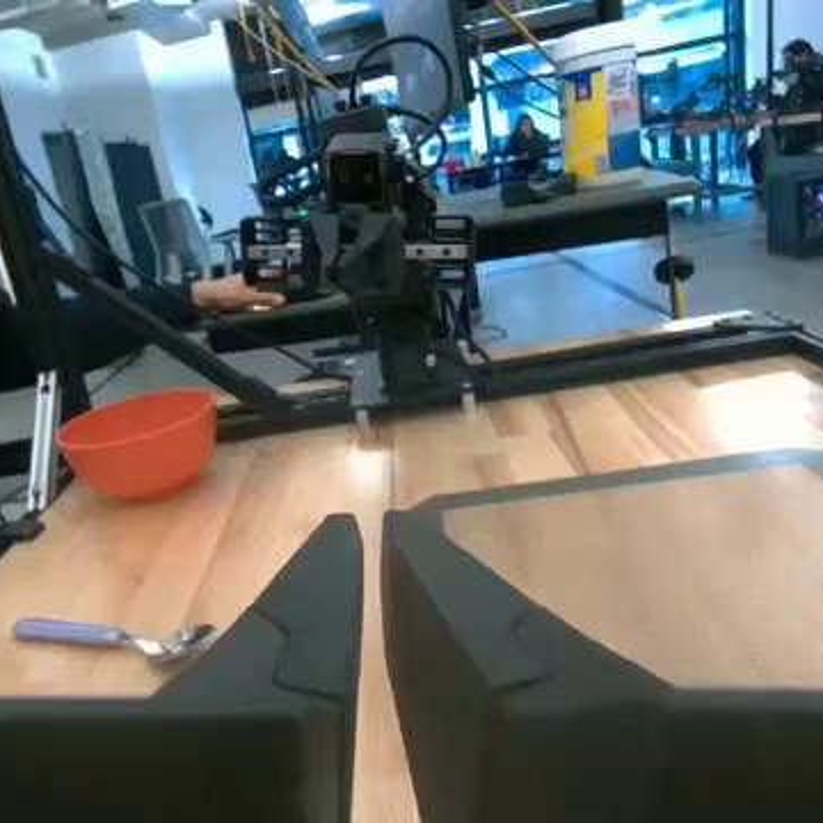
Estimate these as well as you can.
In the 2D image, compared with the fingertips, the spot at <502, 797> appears lower.
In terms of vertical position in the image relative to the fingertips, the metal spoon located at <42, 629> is further down.
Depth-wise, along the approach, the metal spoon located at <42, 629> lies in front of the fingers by 30.9 centimeters.
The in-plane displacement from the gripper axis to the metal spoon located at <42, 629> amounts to 18.2 centimeters left and 24.4 centimeters down.
